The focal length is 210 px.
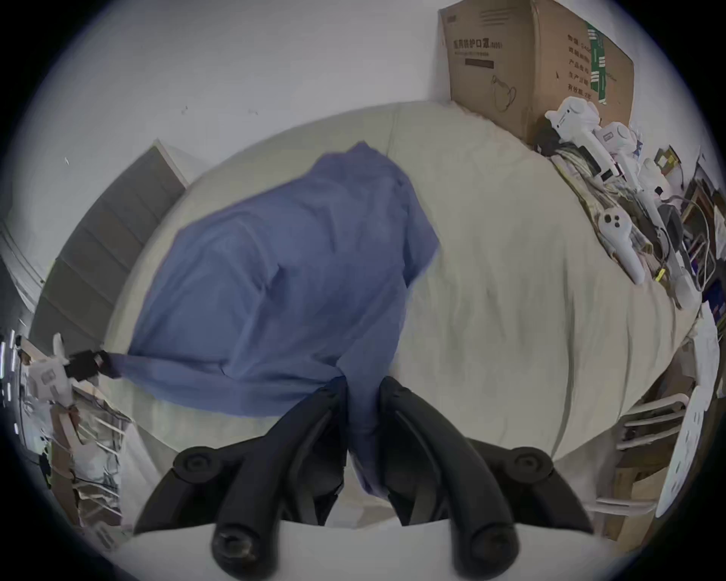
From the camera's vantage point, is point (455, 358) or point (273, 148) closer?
point (455, 358)

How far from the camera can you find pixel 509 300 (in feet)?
0.631

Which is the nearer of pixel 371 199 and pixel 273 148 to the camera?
pixel 371 199

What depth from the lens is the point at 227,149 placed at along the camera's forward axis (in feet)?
2.696

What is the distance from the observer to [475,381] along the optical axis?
0.536ft

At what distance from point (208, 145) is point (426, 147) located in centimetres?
112.6

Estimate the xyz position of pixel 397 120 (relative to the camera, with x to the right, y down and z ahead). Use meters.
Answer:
(0.111, -0.547, 0.540)

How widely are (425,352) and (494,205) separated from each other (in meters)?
0.241

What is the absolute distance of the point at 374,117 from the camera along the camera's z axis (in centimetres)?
60.0

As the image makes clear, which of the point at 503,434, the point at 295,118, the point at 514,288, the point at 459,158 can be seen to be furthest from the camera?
the point at 295,118

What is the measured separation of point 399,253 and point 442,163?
0.247m

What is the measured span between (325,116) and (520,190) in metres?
0.927

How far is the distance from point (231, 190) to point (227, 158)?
63.4cm

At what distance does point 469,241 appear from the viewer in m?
0.241

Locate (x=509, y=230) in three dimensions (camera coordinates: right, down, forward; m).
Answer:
(0.196, -0.081, 0.237)

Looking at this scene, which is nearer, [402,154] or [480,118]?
[402,154]

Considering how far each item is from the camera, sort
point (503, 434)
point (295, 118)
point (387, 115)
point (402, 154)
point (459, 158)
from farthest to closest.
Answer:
point (295, 118)
point (387, 115)
point (402, 154)
point (459, 158)
point (503, 434)

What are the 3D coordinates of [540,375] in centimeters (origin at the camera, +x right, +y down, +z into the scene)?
(16.8, 8.0, 14.6)

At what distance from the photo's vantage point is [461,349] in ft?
0.595

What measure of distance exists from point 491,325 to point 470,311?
0.085 feet

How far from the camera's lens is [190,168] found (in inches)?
33.00

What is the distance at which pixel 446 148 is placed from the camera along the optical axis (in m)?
0.380

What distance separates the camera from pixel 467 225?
25.4 centimetres
